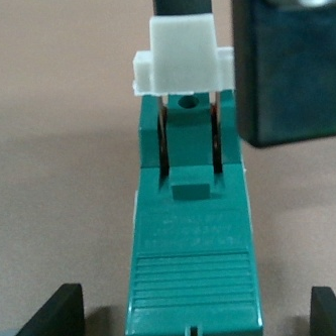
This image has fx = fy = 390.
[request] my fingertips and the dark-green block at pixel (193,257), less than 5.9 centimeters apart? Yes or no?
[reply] Yes.
